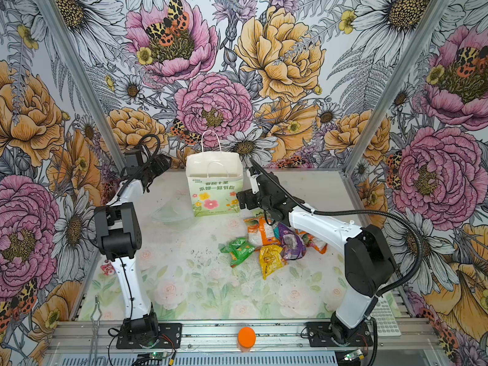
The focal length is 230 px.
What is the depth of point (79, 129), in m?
0.90
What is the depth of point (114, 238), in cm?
58.5
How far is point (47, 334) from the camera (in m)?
0.73
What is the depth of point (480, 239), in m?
0.63
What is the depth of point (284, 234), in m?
0.91
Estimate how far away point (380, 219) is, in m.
1.02
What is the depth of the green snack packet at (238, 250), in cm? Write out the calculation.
Physical size ≈ 9.2 cm
Opposite edges: (232, 241), (245, 260)
Size in the image = √((245 − 232)² + (260 − 241)²) = 23 px
Depth = focal length × physical size / size in the image = 230 × 9.2 / 23 = 92.0 cm
